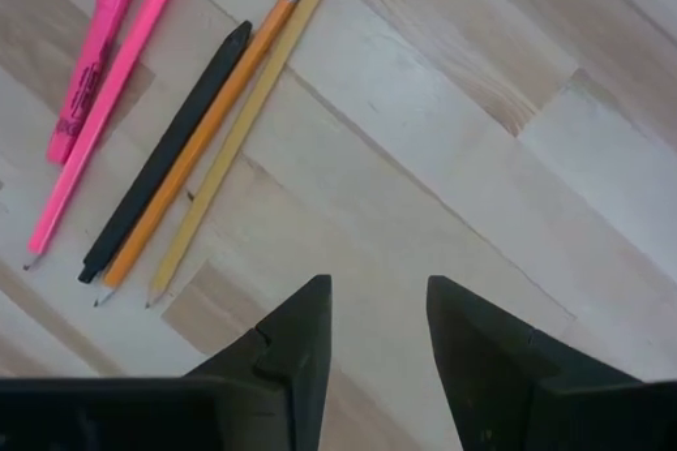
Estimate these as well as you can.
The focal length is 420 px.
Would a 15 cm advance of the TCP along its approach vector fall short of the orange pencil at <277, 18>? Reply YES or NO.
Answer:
NO
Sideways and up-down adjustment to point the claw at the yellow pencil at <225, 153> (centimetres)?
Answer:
6.5 left, 1.5 up
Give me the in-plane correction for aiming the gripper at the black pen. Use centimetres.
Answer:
9.9 left, 0.5 up
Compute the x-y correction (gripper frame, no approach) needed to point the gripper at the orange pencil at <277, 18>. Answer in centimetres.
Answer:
3.9 left, 7.4 up
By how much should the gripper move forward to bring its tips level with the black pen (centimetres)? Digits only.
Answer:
9.8
